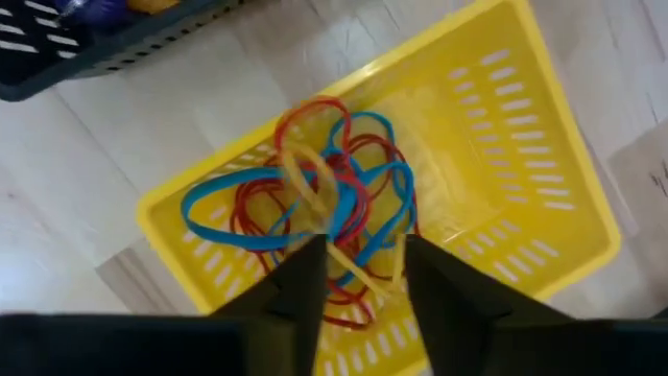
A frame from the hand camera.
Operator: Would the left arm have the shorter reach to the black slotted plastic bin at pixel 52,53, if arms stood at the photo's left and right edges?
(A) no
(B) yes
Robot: B
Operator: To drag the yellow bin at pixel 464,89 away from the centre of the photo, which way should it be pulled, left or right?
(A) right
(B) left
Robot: A
